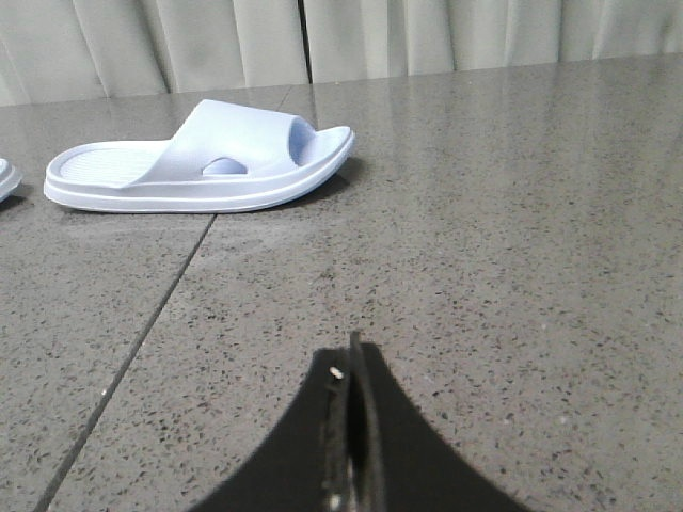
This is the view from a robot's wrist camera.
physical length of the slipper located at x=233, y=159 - 23.0 cm.
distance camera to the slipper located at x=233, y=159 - 36.6 cm.
